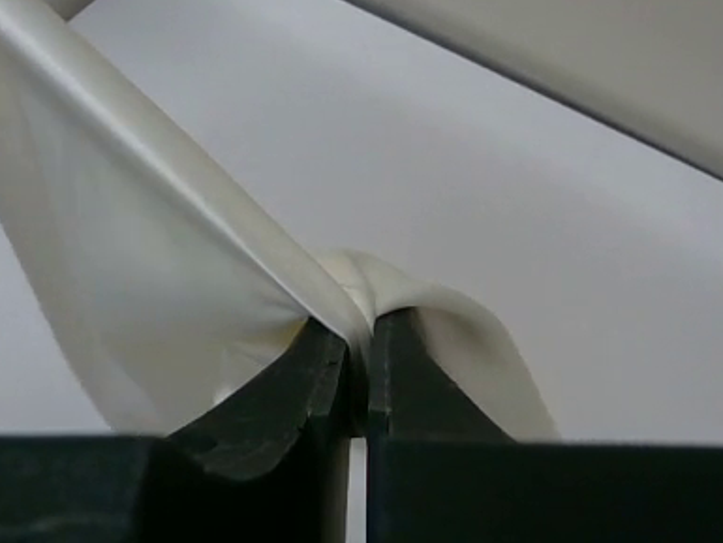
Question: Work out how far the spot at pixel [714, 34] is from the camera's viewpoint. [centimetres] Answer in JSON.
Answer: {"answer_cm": 49.9}

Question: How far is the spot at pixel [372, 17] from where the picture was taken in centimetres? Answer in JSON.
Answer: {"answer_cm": 74.3}

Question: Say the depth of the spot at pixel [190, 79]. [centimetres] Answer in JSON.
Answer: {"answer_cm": 74.0}

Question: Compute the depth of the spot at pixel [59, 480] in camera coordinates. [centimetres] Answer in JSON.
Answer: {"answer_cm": 3.4}

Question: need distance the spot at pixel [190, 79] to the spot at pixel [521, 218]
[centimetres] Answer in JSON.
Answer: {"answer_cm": 36.5}

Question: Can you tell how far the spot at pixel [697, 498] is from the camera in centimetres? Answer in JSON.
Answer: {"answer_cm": 3.2}

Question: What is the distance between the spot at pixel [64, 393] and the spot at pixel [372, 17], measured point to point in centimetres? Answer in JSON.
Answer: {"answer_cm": 45.6}

